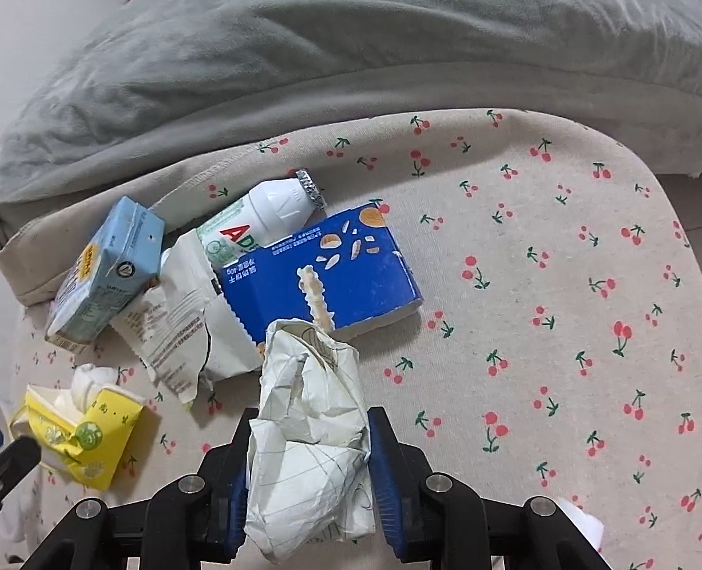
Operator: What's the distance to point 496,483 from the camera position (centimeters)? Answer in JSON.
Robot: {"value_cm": 13.3}
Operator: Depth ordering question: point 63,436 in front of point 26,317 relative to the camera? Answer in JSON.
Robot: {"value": true}
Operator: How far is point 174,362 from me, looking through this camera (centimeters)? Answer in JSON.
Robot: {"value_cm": 16.0}
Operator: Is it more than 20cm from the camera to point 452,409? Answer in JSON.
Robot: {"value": false}
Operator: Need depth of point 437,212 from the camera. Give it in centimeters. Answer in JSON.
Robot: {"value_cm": 19.2}
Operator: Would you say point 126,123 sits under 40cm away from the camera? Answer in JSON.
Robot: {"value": true}
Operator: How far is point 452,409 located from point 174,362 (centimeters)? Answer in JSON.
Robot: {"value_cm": 13.9}
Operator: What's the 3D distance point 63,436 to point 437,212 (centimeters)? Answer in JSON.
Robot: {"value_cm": 24.0}
